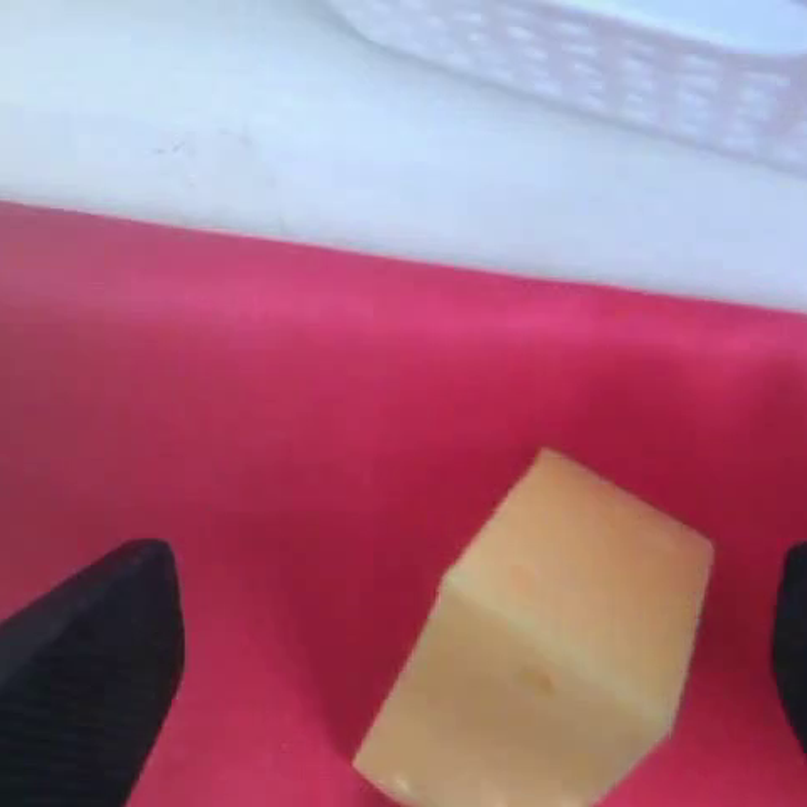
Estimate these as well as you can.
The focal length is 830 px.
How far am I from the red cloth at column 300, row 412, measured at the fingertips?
5.2 cm

